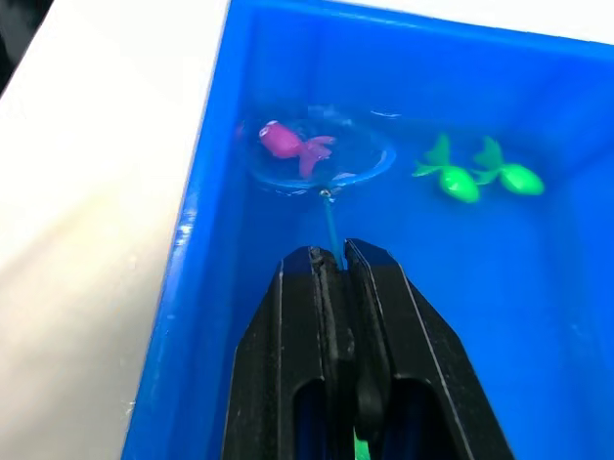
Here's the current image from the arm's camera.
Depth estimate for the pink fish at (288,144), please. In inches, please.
roughly 7.4 inches
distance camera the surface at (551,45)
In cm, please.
roughly 17.9 centimetres
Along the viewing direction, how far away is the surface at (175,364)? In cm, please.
roughly 8.9 centimetres
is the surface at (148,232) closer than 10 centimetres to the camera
no
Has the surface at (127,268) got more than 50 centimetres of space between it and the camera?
no
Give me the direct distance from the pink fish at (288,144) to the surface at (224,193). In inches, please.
roughly 3.1 inches
